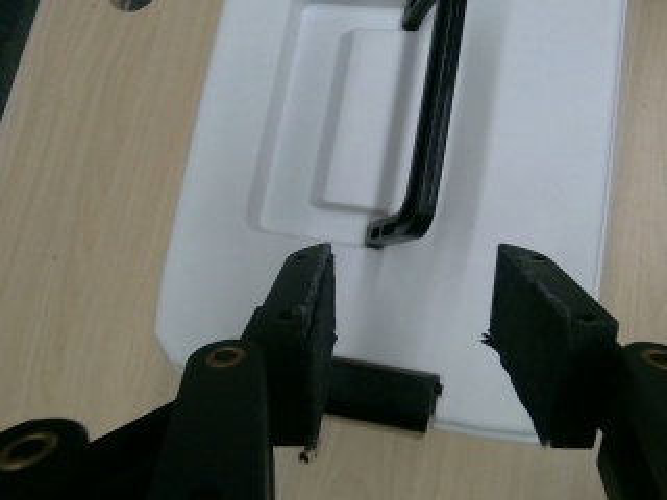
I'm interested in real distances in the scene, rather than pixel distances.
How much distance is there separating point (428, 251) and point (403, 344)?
3.7 cm

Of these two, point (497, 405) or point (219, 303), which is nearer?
point (497, 405)

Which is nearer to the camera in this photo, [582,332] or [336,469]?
[582,332]

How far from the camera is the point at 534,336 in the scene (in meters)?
0.081

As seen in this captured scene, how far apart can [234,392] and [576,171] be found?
0.161m

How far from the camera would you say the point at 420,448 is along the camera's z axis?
29.9cm

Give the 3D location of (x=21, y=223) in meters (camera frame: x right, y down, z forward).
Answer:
(-0.253, -0.021, 0.392)

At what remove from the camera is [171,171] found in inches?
14.56

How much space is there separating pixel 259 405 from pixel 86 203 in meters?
0.377

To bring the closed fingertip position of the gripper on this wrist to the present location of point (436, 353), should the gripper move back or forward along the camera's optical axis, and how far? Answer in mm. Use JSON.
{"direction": "forward", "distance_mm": 56}

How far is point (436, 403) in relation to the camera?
166 mm

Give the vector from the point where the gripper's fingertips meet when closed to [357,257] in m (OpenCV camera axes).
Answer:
(-0.010, -0.005, 0.068)

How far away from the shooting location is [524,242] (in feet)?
0.551

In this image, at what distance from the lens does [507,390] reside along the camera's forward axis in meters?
0.162

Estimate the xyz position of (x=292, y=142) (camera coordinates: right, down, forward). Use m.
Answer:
(-0.017, -0.046, 0.198)

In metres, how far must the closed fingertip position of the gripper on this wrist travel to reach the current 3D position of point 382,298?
0.064

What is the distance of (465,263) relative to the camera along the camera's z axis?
17.1cm

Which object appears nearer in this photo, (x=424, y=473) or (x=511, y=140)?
(x=511, y=140)

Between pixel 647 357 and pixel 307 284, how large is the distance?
2.30 inches

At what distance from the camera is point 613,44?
18.2cm

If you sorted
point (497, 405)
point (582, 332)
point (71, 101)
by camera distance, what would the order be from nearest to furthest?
point (582, 332), point (497, 405), point (71, 101)

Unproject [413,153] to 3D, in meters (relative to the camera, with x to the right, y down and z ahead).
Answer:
(0.027, -0.032, 0.150)

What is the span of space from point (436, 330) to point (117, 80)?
0.357 meters

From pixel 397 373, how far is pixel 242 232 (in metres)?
0.085

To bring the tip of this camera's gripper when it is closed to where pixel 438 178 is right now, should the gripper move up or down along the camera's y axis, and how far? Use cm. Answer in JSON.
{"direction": "up", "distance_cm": 3.1}

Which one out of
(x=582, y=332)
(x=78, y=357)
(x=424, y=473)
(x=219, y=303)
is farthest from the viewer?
(x=78, y=357)

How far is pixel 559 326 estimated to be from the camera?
0.235ft
